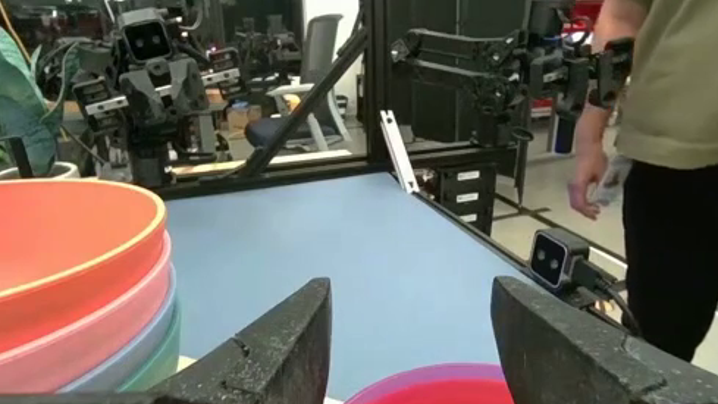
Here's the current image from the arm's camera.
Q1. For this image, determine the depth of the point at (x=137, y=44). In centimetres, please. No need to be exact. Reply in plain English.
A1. I'd estimate 56 centimeters.

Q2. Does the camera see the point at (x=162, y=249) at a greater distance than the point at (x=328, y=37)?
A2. No.

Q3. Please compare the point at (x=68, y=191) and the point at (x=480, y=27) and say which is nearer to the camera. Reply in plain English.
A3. the point at (x=68, y=191)

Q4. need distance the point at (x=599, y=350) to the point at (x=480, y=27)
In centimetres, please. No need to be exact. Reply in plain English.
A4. roughly 364 centimeters

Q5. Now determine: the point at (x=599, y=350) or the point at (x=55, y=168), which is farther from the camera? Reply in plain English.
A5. It would be the point at (x=55, y=168).

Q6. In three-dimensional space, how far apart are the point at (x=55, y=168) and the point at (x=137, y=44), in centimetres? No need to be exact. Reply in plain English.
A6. That's roughly 20 centimeters.

